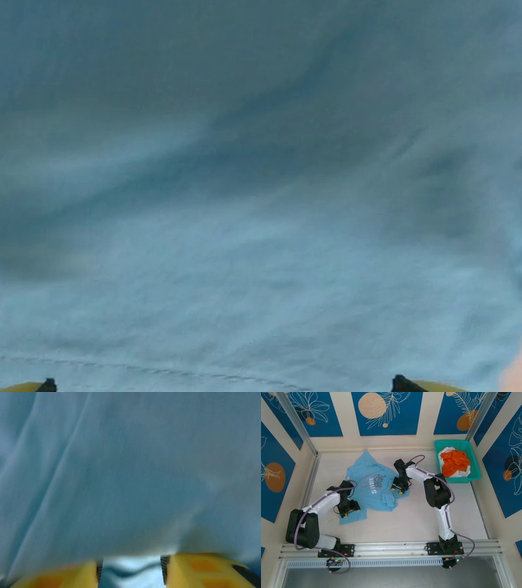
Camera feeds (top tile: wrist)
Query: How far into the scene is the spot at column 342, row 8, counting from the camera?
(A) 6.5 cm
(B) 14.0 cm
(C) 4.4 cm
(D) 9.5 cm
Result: (D) 9.5 cm
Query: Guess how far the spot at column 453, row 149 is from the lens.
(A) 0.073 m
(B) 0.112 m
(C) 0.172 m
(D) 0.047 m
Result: (B) 0.112 m
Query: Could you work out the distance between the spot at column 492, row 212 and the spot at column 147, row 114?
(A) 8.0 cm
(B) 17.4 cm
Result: (A) 8.0 cm
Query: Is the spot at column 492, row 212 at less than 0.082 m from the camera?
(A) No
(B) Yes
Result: (A) No
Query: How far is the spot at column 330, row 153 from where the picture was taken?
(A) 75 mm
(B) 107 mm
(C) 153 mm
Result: (B) 107 mm
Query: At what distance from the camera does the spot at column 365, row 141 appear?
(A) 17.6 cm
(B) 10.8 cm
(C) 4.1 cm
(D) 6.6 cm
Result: (B) 10.8 cm
